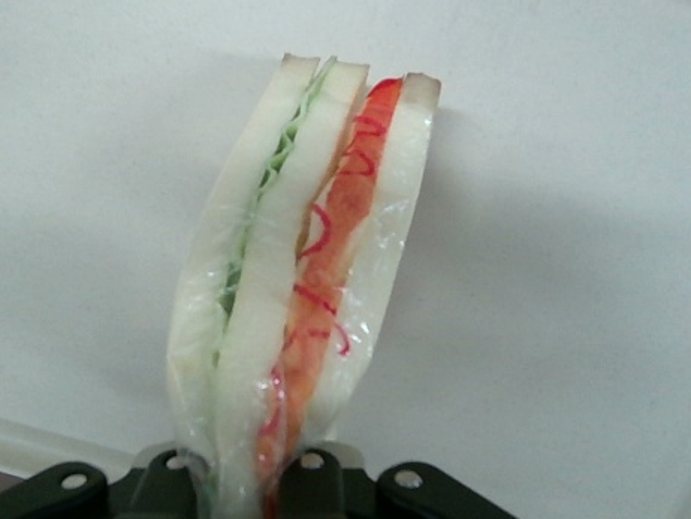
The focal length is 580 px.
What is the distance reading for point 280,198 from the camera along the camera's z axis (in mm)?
149

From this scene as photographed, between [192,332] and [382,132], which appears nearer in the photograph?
[192,332]

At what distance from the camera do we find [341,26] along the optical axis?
20.1cm

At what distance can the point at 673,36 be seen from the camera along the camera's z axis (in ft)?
0.659

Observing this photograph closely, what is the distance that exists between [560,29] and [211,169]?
134mm

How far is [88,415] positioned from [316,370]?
0.558ft

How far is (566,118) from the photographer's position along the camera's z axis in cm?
21.0

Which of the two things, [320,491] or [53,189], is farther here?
[53,189]

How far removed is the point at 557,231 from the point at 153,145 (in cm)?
15.6

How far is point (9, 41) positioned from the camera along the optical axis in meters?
0.203

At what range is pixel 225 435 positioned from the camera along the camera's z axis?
123 mm

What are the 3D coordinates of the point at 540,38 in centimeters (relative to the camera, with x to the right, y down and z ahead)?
(6.7, -7.7, 20.1)

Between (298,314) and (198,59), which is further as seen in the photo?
(198,59)

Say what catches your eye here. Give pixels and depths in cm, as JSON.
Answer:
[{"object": "cream tray", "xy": [18, 163], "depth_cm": 21.8}, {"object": "sandwich", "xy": [301, 284], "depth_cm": 13.8}]

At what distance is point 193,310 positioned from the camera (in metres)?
0.135

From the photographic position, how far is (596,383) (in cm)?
24.4

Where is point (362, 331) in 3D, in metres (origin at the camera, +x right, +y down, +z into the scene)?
(0.004, 0.017, 0.137)

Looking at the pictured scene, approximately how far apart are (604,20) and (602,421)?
0.515ft
